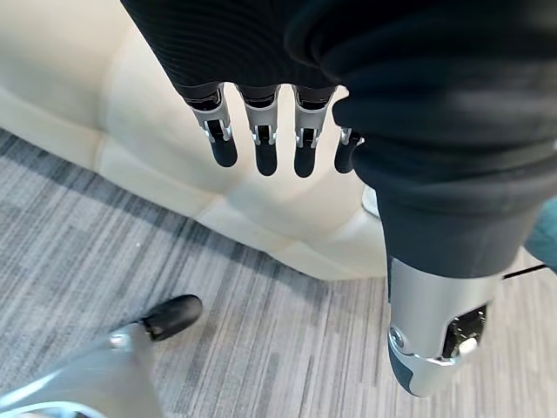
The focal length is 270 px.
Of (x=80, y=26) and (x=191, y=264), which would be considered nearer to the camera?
(x=80, y=26)

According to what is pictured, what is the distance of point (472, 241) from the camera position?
0.203 ft

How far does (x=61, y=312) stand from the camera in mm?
503

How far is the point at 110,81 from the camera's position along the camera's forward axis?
0.298 m

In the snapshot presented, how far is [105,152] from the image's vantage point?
1.412ft

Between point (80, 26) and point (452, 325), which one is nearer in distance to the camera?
point (452, 325)

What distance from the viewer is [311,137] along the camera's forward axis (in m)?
0.155

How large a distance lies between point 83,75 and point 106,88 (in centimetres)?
2.5

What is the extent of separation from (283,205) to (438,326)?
0.357 m

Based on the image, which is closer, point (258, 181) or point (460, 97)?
point (460, 97)

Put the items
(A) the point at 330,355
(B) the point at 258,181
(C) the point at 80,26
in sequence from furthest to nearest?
(A) the point at 330,355, (B) the point at 258,181, (C) the point at 80,26

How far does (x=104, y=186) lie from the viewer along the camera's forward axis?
588 millimetres

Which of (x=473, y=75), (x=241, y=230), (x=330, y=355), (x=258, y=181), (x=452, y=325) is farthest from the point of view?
(x=330, y=355)

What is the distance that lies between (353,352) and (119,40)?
0.912m

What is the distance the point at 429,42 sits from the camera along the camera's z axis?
0.153 feet

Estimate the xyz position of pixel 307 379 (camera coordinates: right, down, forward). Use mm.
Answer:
(64, 420, 745)

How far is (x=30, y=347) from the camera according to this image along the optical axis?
0.469 m

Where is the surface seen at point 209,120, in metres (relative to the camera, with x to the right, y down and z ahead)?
(-0.038, -0.053, 0.138)

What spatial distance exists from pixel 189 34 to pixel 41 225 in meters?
0.629

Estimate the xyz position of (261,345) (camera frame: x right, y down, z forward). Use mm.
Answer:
(-57, 305, 693)

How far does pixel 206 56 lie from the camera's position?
0.247 feet

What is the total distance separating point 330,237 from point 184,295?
35.1cm
